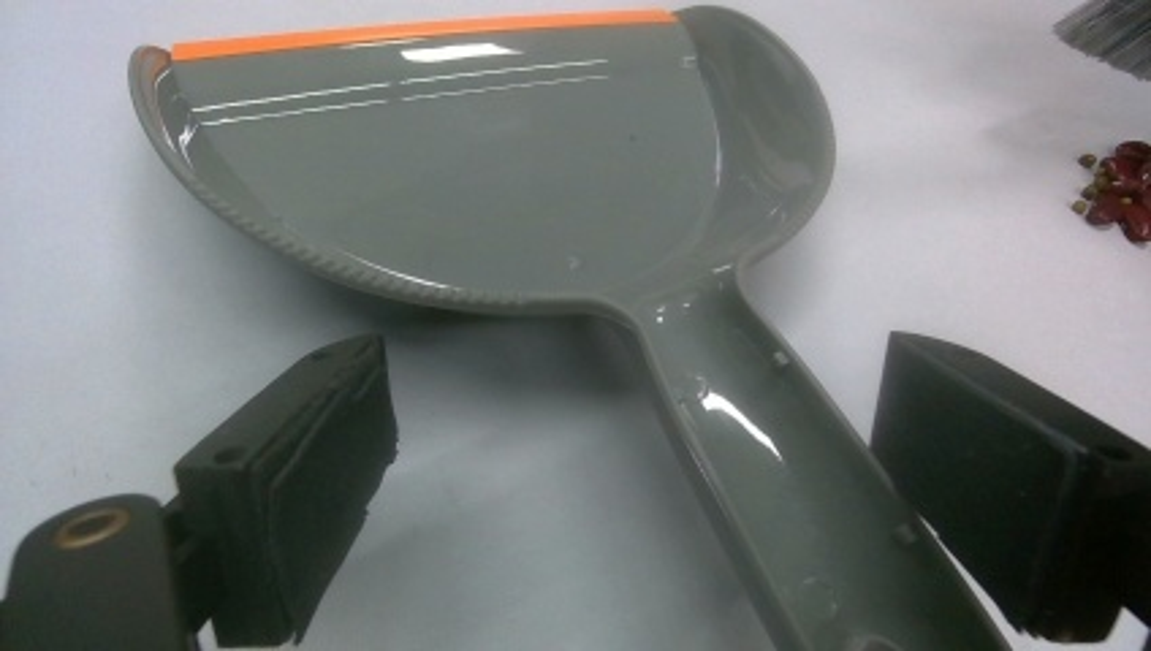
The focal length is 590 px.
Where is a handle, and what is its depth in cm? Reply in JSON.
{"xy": [853, 584], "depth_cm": 8.5}
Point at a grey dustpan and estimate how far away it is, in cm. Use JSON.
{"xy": [557, 164], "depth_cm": 17.8}
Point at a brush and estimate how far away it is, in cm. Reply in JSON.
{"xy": [1106, 33], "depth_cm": 19.5}
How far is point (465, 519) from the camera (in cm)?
11.7
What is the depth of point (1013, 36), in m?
0.280
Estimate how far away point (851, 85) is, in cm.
23.3
